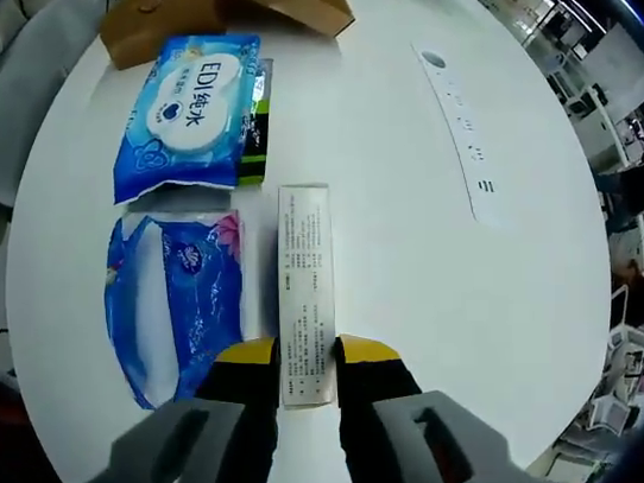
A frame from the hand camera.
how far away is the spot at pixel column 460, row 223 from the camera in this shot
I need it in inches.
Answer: 8.5 in.
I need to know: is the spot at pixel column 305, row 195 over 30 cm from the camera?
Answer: Nope.
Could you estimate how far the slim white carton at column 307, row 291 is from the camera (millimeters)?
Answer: 120 mm.
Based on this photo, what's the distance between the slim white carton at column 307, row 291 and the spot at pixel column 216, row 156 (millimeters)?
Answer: 107 mm.
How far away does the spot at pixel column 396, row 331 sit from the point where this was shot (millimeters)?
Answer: 184 mm.
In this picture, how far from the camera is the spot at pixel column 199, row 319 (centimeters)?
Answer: 11.1 cm.
